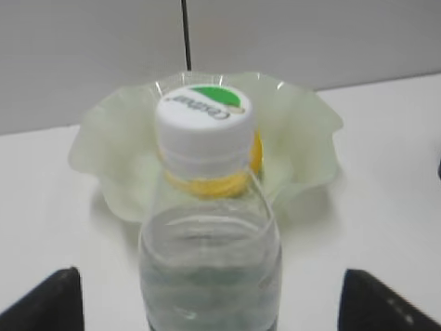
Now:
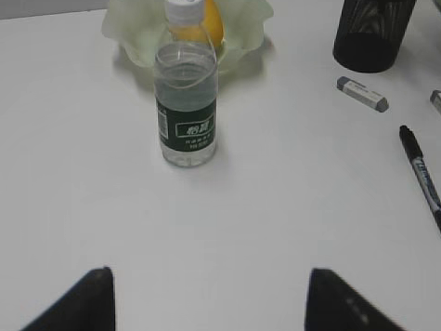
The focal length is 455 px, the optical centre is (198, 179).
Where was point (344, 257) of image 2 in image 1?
out of view
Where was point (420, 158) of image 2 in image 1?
out of view
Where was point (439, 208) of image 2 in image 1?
out of view
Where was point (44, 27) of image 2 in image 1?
out of view
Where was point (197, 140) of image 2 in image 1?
out of view
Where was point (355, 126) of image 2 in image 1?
out of view
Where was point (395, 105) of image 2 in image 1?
out of view
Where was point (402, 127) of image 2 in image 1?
out of view
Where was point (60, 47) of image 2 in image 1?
[16, 184]
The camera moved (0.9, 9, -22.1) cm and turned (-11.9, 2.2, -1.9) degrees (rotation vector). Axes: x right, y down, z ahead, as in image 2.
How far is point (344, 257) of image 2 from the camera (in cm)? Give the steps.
Same point in image 1: out of view, so can't triangulate
Depth by eye: about 39.8 cm
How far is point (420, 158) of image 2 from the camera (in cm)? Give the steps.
Same point in image 1: out of view, so can't triangulate
Depth by eye: about 45.9 cm
